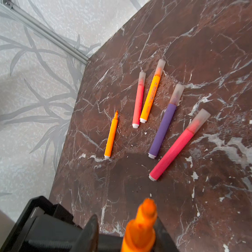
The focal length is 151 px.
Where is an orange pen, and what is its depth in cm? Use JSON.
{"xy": [138, 232], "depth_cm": 6.8}
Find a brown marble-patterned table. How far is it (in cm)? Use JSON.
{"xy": [238, 58], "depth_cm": 21.9}
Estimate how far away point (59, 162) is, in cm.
65.7
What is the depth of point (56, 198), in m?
0.57
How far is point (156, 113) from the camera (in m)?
0.31
